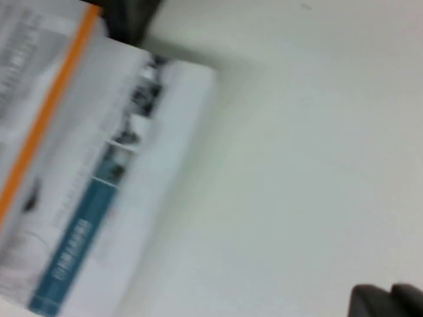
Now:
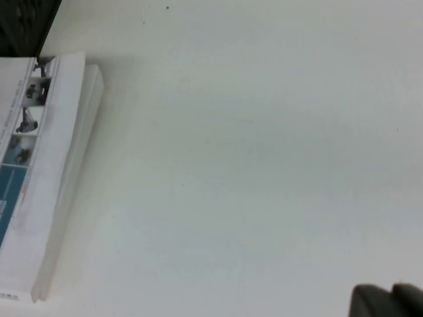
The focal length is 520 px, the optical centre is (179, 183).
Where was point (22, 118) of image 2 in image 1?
[123, 126]
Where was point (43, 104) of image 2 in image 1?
[149, 116]
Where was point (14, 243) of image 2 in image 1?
[92, 276]
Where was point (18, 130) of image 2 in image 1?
[115, 139]
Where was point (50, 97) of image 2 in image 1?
[159, 111]
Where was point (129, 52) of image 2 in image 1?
[248, 57]
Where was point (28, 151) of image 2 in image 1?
[123, 169]
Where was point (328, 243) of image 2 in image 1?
out of view
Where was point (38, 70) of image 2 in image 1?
[150, 69]
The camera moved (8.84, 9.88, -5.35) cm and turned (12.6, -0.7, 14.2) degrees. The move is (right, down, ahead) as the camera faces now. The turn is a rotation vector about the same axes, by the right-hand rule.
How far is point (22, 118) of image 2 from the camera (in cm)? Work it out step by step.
Match in image 1: (123, 126)
Lens distortion: small
With the camera's turn undone = (123, 126) rotated by (-12.6, 0.7, -14.2) degrees = (131, 254)
Disparity in y = 254 - 118 = 136 px
Pixels from centre = 254 - 183 = 71 px
Depth = (focal length * move down - pixels from centre * move ahead) / disparity = (520 * 9.88 - 71 * (-5.35)) / 136 = (5137.6 - (-379.85)) / 136 = 5517.45 / 136 = 40.6 cm
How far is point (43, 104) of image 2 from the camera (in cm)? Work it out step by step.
Match in image 1: (149, 116)
Lens distortion: small
With the camera's turn undone = (149, 116) rotated by (-12.6, 0.7, -14.2) degrees = (154, 238)
Disparity in y = 238 - 104 = 134 px
Pixels from centre = 238 - 183 = 55 px
Depth = (focal length * move down - pixels from centre * move ahead) / disparity = (520 * 9.88 - 55 * (-5.35)) / 134 = (5137.6 - (-294.25)) / 134 = 5431.85 / 134 = 40.5 cm
